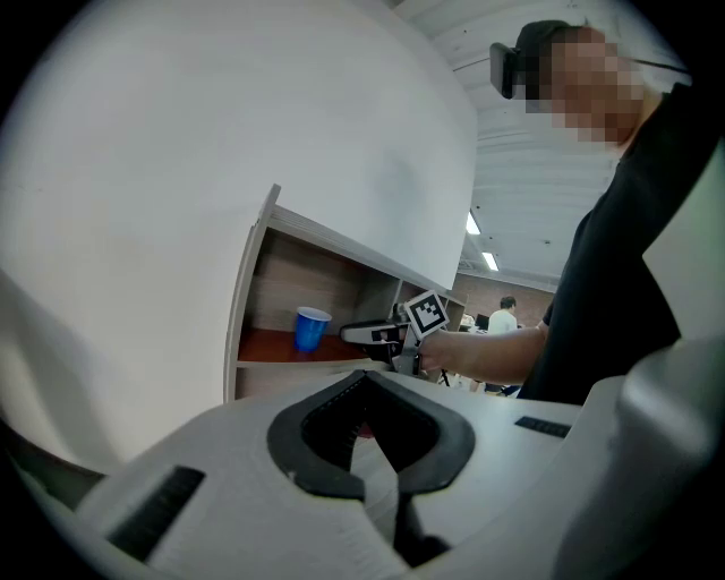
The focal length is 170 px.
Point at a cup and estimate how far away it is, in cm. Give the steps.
Location: (310, 330)
Endpoints: (296, 328), (324, 332)
Size in pixels = sqrt((324 - 296)**2 + (332 - 328)**2) = 28 px
Actual size ~ 5.7 cm
Distance from the camera = focal length * actual size / size in pixels = 170 * 5.7 / 28 = 34.6 cm
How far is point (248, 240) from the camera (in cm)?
28.2
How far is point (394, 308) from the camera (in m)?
0.343
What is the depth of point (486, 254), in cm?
311.5
